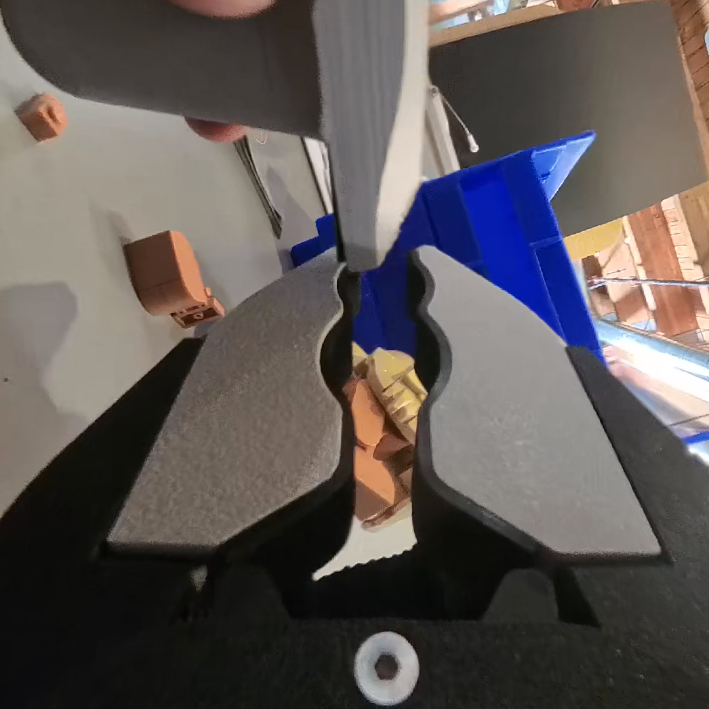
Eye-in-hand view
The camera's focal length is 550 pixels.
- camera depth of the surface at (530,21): 654 mm
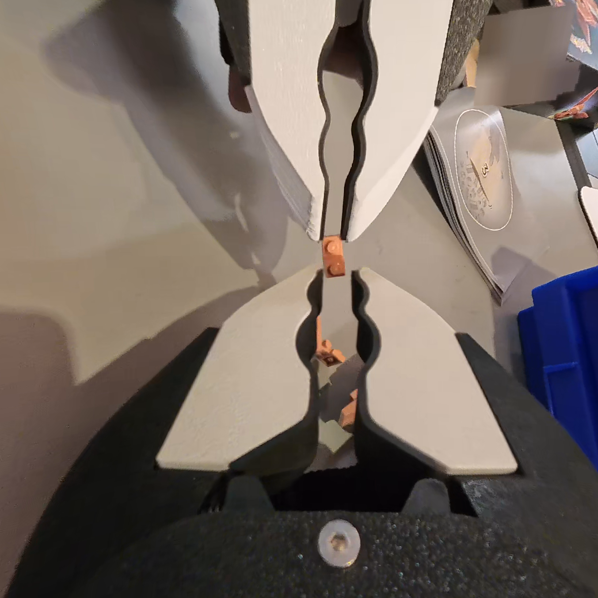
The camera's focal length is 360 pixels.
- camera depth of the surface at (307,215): 130 mm
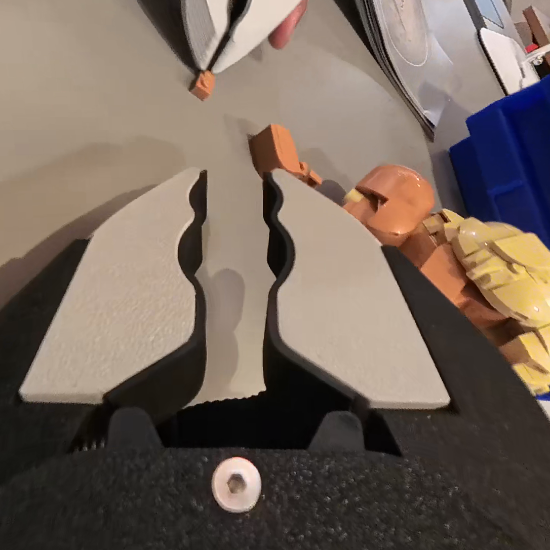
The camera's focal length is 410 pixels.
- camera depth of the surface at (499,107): 288 mm
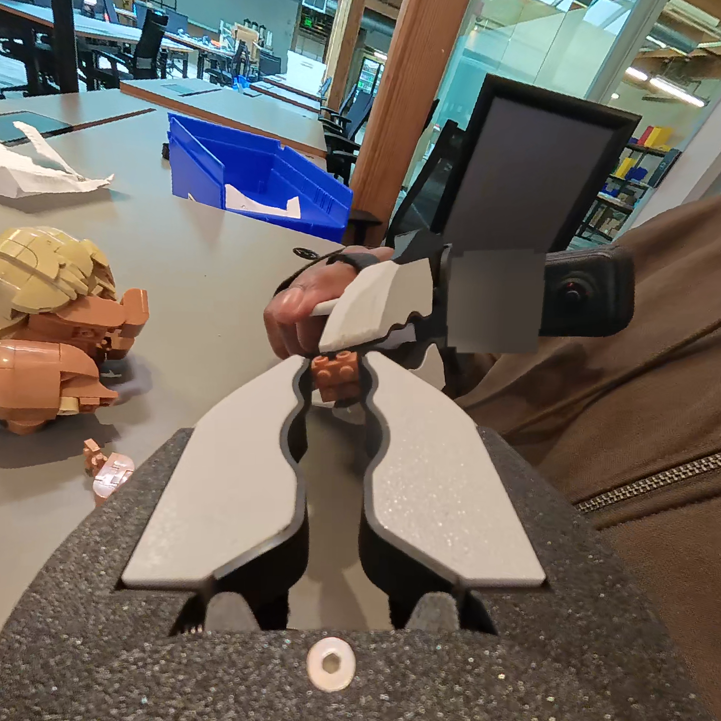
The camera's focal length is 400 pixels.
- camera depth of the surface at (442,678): 46 mm
